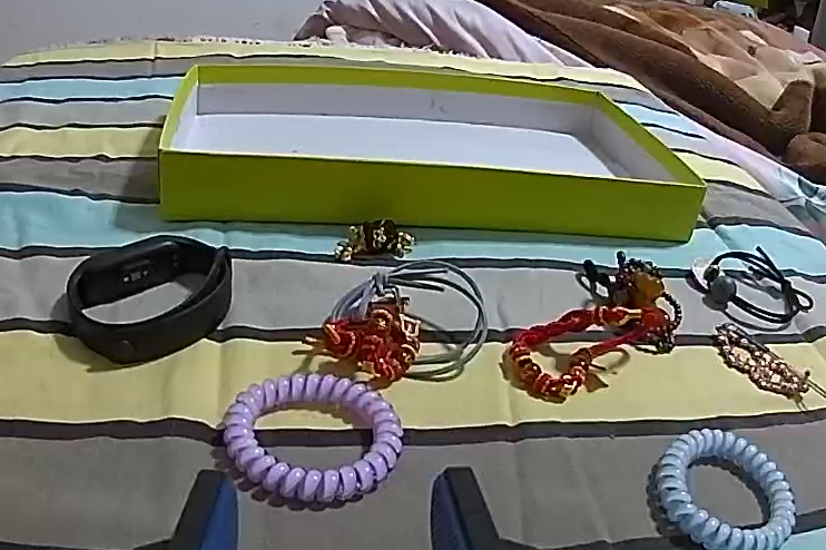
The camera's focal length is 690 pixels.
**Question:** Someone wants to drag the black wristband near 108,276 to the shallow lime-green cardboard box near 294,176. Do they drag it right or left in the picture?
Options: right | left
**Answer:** right

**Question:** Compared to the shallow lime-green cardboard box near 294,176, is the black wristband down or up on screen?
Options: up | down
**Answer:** down

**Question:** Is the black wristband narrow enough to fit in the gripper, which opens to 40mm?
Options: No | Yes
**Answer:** No

